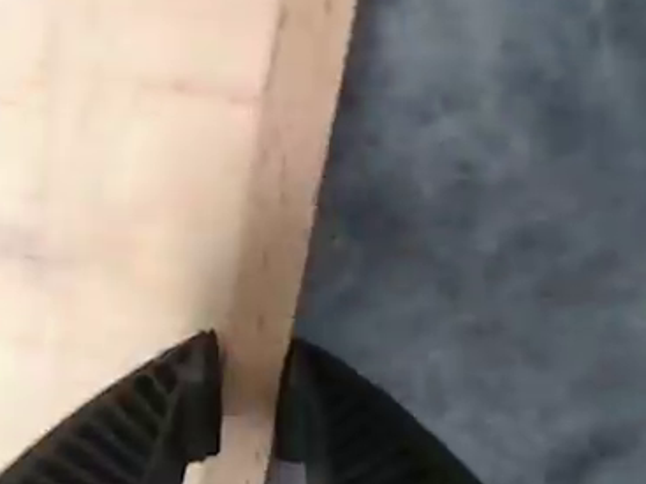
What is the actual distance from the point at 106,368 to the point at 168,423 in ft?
0.100

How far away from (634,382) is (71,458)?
0.088 metres

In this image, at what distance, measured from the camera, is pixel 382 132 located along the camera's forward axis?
0.115 meters

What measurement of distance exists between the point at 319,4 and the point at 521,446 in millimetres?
79

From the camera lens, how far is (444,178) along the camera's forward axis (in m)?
0.118

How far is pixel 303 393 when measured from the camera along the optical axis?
4.40 inches

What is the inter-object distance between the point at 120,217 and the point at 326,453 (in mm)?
48

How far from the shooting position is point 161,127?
11.3cm

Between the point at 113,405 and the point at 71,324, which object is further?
the point at 71,324

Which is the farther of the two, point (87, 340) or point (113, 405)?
point (87, 340)

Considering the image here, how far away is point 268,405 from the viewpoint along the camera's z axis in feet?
0.402

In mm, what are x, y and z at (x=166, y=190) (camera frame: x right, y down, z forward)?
(-24, -8, 118)

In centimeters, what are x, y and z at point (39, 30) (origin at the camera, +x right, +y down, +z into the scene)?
(-3.9, -2.9, 10.7)

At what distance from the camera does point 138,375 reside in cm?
11.2

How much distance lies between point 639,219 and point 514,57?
32mm

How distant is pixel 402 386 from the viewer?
130mm

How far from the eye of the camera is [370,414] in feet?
0.353

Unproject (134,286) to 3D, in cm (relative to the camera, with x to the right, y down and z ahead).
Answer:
(-3.0, 0.7, 12.5)

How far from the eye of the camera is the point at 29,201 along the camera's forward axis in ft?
0.390
